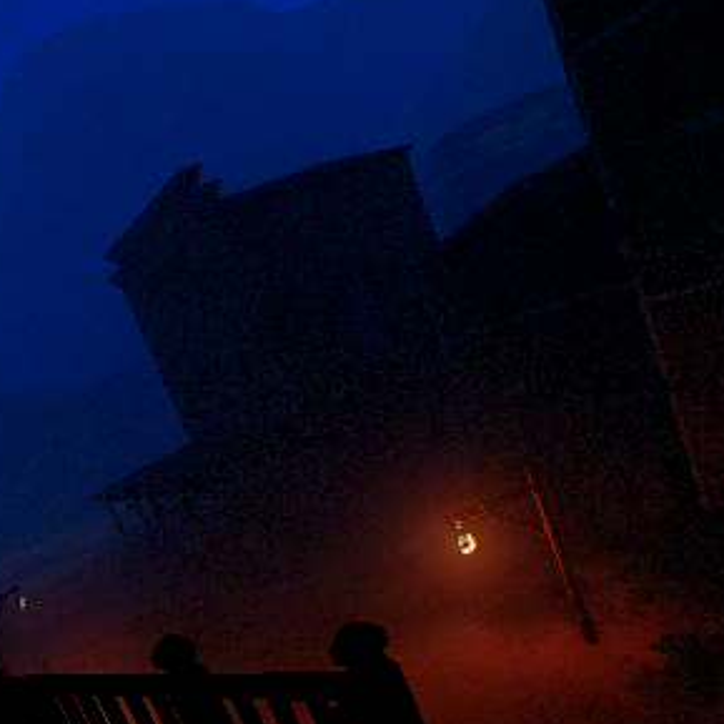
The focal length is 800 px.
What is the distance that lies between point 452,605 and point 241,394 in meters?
14.2

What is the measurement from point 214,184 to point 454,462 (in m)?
12.9

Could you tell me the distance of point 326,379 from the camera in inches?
1098

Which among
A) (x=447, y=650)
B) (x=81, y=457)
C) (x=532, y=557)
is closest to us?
(x=447, y=650)

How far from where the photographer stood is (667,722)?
11.1 metres

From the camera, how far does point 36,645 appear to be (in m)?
28.0

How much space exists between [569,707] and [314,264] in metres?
18.9

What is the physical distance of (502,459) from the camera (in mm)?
20891

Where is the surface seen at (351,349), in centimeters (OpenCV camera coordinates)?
(-41, -33, 2865)

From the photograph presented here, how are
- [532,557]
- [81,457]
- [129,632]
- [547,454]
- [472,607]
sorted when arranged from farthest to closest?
[81,457] > [129,632] > [547,454] > [532,557] > [472,607]

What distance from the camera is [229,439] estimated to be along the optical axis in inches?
1201

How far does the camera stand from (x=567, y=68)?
47.6 ft

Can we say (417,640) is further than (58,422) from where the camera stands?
No

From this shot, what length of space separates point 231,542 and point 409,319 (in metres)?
9.77

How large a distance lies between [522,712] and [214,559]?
54.9 ft

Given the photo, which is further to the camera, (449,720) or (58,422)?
(58,422)

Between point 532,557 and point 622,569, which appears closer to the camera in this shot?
point 622,569

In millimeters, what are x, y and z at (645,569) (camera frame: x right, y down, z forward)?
(5310, 3971, 15583)

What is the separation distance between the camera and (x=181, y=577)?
97.1 feet

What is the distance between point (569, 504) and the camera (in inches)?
850

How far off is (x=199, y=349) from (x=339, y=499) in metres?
8.45

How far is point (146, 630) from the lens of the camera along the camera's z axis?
80.7 feet

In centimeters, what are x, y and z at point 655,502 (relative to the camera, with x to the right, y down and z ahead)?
(584, 291, 1695)
